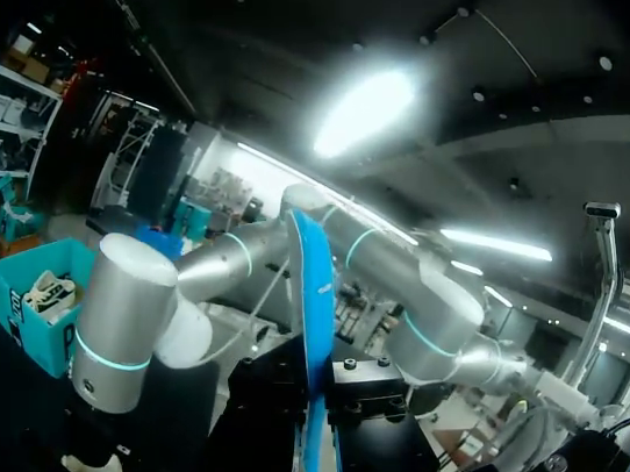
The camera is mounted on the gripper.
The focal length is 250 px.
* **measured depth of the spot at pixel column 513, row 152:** 2.2 m.
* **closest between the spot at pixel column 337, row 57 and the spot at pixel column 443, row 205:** The spot at pixel column 337, row 57.
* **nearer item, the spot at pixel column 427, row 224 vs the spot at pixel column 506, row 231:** The spot at pixel column 506, row 231.
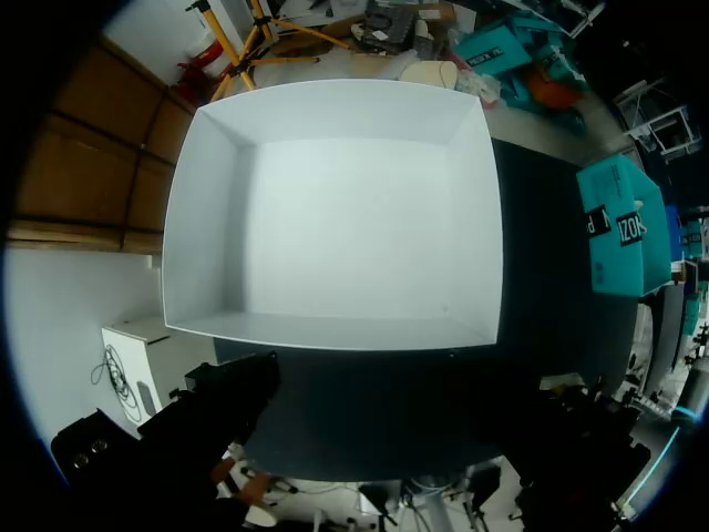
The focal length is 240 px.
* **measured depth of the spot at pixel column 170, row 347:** 0.6 m.
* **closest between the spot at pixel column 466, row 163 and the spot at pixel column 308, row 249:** The spot at pixel column 466, row 163.
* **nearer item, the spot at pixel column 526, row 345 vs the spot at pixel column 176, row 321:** The spot at pixel column 176, row 321.
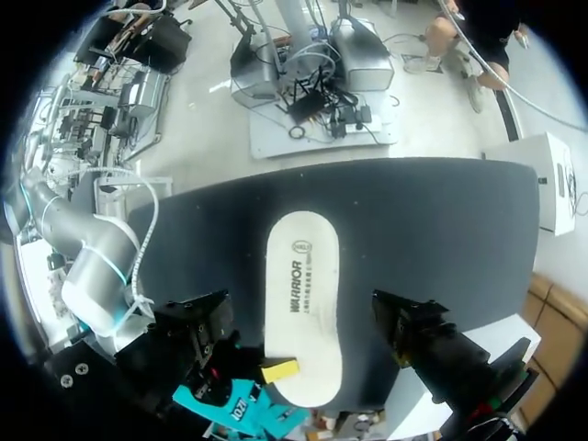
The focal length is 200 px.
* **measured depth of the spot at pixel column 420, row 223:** 0.3 m.
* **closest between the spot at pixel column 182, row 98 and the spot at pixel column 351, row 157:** The spot at pixel column 351, row 157.
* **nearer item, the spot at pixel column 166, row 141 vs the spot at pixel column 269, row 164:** The spot at pixel column 269, row 164.
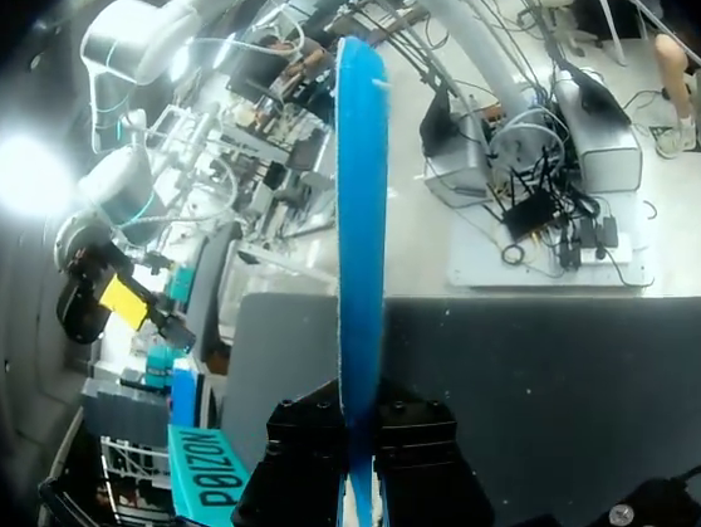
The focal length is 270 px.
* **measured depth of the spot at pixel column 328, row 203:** 1.9 m.
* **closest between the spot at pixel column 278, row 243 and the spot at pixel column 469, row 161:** The spot at pixel column 469, row 161.
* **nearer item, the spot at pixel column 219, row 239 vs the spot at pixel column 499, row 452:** The spot at pixel column 499, row 452.
